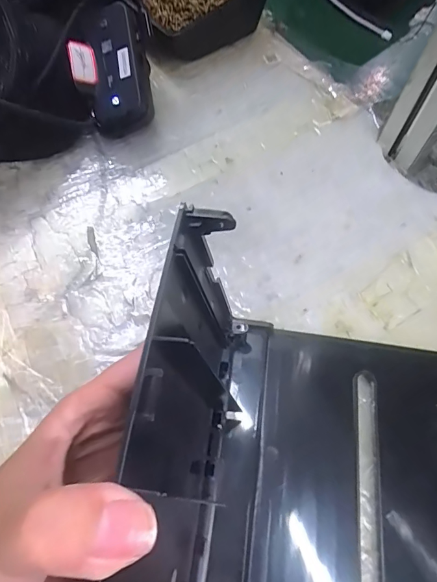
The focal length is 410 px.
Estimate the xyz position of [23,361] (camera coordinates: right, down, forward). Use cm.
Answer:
(-13.4, 4.8, 27.6)

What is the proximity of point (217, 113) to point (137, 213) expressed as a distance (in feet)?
0.439

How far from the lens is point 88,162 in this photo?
0.358 meters

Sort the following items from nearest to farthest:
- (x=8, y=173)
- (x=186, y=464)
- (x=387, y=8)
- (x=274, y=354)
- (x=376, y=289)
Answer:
(x=186, y=464) → (x=274, y=354) → (x=376, y=289) → (x=8, y=173) → (x=387, y=8)

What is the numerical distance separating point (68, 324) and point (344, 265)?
0.691 ft

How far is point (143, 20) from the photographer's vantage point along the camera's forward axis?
0.349m

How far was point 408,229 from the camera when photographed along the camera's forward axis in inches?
13.10

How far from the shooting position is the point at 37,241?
32.1cm

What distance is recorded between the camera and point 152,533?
4.56 inches

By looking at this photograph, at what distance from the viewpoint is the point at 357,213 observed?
1.113 ft

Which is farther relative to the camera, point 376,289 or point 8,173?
point 8,173

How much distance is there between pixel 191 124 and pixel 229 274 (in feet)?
0.535

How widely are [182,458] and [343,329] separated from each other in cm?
15.2

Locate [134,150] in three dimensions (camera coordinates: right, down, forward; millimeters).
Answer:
(-76, -127, 363)

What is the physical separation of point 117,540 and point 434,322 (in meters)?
0.262

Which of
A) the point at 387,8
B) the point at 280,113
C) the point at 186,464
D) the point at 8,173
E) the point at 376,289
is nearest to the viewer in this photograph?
the point at 186,464

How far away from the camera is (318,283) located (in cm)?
31.1

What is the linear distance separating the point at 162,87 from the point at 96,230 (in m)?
0.179

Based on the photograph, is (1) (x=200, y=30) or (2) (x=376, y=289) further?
(1) (x=200, y=30)

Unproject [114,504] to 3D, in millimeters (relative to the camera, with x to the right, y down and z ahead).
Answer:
(-30, 61, 117)

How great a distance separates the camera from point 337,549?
23.0 centimetres

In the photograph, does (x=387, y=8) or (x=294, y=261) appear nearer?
(x=294, y=261)

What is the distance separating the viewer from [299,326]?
0.961 feet
